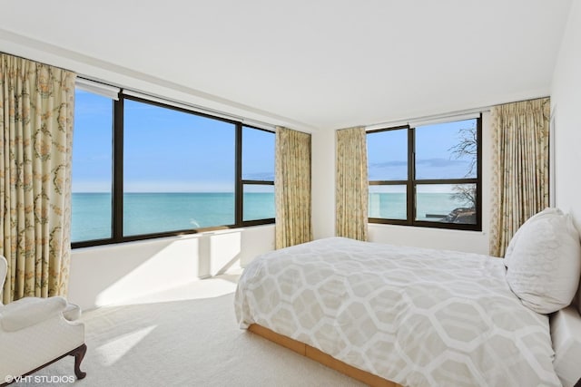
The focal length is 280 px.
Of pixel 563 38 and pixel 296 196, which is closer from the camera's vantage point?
pixel 563 38

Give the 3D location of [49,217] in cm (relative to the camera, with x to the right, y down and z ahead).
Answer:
(-221, 22, 255)

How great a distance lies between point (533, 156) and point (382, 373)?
3.36m

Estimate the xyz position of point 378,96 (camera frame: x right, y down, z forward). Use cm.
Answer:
(114, -126, 362)

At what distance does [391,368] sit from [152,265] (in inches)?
113

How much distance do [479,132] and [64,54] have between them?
4866mm

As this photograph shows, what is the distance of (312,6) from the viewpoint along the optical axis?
1829 mm

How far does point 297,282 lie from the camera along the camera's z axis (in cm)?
209

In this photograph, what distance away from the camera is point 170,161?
369 inches

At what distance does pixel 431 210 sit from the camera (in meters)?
4.41

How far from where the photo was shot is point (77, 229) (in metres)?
3.21

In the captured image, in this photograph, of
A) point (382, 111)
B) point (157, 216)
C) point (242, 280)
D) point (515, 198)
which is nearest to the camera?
point (242, 280)

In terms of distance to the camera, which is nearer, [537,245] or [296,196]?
[537,245]

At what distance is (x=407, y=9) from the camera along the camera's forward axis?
6.11 feet

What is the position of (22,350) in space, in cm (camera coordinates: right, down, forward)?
(-145, 85, 150)

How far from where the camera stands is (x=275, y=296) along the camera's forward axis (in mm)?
2150

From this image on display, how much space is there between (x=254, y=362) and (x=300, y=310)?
485 millimetres

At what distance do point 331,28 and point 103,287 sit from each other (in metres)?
3.28

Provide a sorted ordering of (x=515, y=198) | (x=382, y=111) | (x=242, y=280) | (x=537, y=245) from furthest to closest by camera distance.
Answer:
(x=382, y=111) → (x=515, y=198) → (x=242, y=280) → (x=537, y=245)

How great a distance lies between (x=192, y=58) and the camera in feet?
8.44

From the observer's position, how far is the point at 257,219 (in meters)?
4.89

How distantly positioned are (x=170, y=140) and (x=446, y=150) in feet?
26.9

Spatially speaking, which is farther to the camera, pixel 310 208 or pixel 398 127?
pixel 310 208
